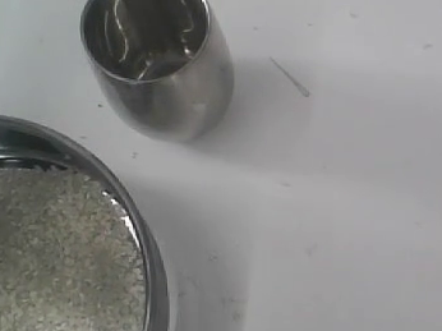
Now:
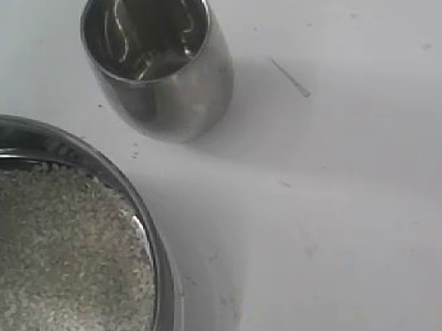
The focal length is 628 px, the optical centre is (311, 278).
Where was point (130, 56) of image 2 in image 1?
[130, 56]
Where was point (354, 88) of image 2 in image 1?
[353, 89]
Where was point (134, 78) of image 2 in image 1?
[134, 78]
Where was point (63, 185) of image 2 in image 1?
[57, 187]
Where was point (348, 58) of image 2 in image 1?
[347, 58]
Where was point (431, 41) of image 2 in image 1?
[430, 42]
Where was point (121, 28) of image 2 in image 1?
[122, 28]
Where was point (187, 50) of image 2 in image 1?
[187, 50]
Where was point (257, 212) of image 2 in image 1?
[256, 213]
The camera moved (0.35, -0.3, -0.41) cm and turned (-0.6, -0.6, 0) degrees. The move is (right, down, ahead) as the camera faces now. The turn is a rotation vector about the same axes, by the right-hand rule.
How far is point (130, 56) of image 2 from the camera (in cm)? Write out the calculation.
In image 1: (130, 56)
Lens distortion: small
Without the rotation = (130, 56) rotated by (0.6, 0.6, 0) degrees = (136, 49)
Shift in y = 49 − 56 = -7 px, too small to triangulate
Depth ≈ 39.3 cm
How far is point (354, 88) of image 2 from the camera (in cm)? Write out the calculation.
In image 1: (353, 89)
Lens distortion: small
Without the rotation = (353, 89) rotated by (0.6, 0.6, 0) degrees = (360, 82)
Shift in x = 360 − 354 = 6 px, too small to triangulate
Depth ≈ 42.5 cm
